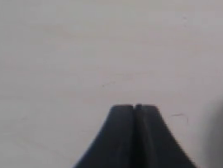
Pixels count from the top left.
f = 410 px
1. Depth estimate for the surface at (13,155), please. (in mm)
314 mm
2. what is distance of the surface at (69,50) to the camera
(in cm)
40.4 cm
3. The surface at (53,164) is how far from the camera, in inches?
12.2 in
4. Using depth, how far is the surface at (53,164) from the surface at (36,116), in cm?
4.9 cm
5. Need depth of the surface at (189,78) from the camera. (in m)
0.387 m
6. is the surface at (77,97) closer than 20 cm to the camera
no
